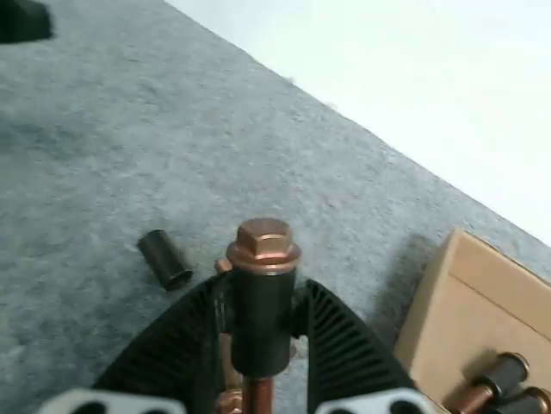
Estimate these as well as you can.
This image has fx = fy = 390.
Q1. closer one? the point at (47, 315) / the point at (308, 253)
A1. the point at (47, 315)

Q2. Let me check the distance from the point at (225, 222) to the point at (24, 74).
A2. 211 millimetres

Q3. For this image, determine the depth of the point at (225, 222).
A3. 275 millimetres

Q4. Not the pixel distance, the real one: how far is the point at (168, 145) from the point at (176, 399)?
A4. 264 millimetres

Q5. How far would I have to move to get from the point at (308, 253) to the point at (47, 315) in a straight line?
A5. 163 millimetres

